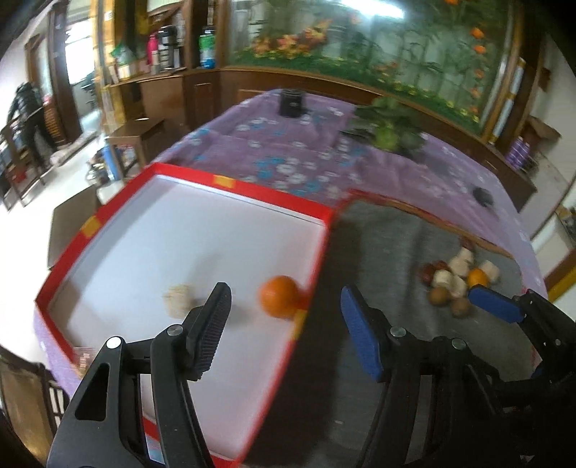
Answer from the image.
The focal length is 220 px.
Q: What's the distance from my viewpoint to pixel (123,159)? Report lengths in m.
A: 1.304 m
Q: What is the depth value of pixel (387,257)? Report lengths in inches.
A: 9.3 in
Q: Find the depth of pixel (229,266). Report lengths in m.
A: 0.208 m
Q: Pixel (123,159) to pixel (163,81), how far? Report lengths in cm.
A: 67.5 cm
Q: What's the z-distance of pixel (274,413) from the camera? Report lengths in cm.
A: 12.8 cm
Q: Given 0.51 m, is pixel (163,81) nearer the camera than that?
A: no
